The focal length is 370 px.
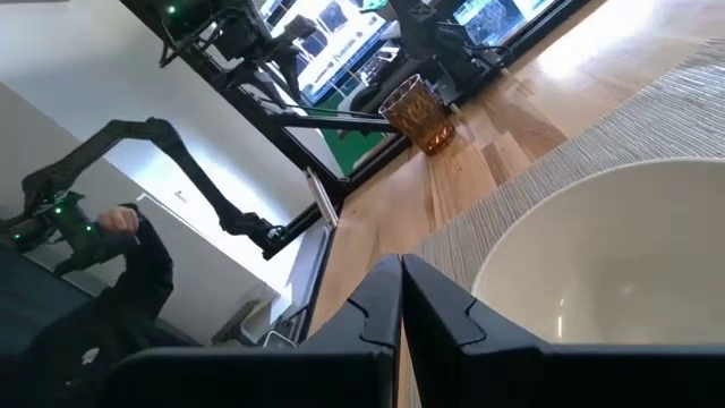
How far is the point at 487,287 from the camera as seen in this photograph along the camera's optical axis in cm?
21.5

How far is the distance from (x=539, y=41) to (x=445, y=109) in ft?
0.635

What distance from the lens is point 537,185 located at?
363 millimetres

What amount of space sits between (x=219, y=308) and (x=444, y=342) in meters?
3.180

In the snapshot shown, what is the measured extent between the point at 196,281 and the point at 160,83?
1.543 m

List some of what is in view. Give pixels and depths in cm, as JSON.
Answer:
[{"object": "bowl", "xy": [589, 272], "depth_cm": 22.5}]

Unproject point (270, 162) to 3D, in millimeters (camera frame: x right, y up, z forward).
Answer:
(-861, 357, 3166)

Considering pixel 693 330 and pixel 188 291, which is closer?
pixel 693 330

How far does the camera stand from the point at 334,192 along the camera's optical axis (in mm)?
825

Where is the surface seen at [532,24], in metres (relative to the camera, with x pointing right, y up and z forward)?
(0.294, 0.325, 0.659)

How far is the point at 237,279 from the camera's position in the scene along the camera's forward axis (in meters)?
2.789

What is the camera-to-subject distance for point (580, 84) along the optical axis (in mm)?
446

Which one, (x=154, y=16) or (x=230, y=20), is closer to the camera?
(x=230, y=20)

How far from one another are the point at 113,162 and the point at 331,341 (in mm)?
2891

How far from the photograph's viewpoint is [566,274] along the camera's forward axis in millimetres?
221

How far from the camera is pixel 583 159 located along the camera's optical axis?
1.120ft

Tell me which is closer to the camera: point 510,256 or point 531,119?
point 510,256

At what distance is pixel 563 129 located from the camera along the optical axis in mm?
405
